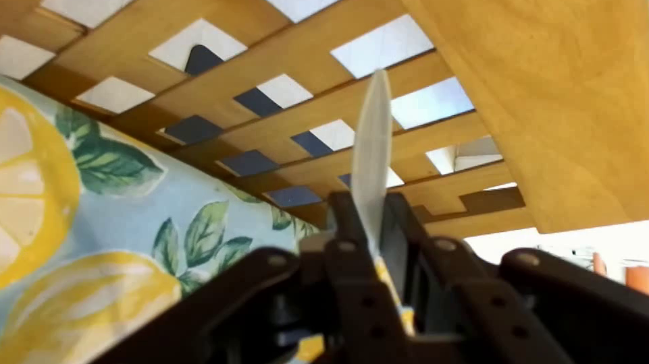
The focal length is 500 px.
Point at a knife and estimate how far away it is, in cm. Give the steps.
Pixel: (374, 141)
Endpoints: (351, 161), (390, 163)
Span in the image = sqrt((390 - 351)^2 + (163 - 161)^2) = 39 px
Real span ≈ 1.3 cm
Depth = focal length * real span / span in the image = 500 * 1.3 / 39 = 16.7 cm
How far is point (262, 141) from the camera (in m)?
0.32
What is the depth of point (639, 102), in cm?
25.8
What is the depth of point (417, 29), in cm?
22.5
